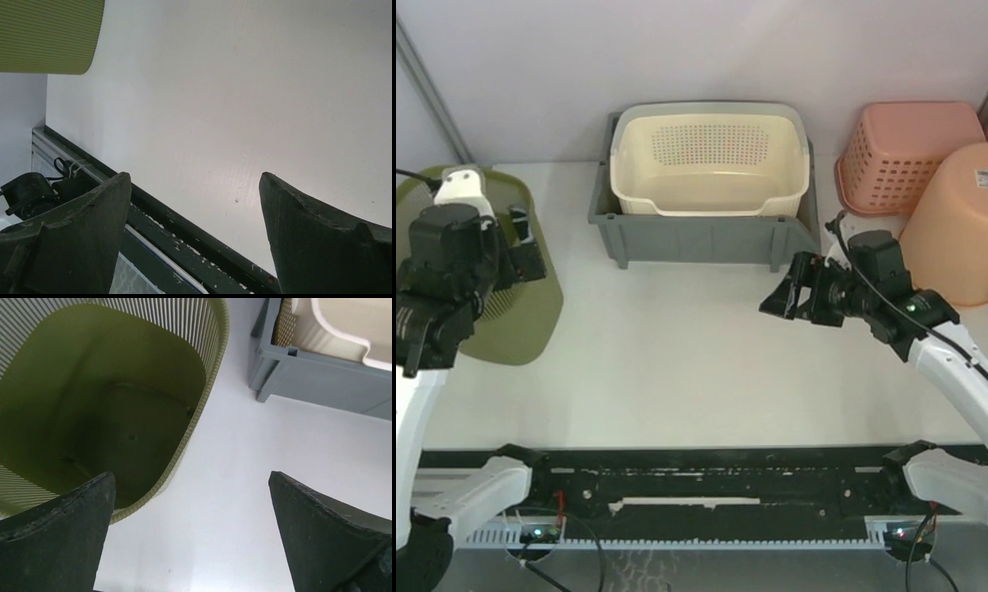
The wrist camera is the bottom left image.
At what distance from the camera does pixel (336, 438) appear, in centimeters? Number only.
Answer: 50.4
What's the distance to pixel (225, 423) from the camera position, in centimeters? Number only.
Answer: 50.5
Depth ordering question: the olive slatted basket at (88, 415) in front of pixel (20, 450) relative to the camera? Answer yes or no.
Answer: no
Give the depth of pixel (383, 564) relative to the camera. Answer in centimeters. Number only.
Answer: 6.1
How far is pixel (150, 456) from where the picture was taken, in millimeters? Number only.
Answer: 471
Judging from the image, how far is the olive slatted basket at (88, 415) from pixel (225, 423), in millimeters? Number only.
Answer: 254
